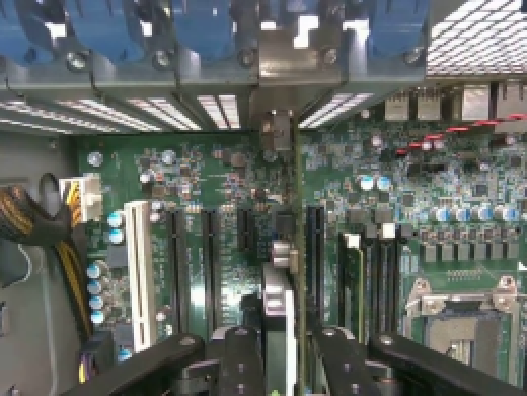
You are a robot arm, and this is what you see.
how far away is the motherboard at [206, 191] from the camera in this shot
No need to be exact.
approximately 0.19 meters
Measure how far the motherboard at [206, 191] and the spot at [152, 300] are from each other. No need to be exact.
approximately 0.07 meters
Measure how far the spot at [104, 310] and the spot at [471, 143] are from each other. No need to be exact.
approximately 0.24 meters
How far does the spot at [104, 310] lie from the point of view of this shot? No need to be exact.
approximately 0.19 meters
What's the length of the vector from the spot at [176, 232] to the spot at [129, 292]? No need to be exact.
approximately 0.05 meters
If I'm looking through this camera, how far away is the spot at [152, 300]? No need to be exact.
approximately 0.19 meters
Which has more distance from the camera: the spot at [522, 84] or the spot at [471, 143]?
the spot at [471, 143]
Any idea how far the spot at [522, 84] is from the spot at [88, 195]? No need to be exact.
approximately 0.23 meters
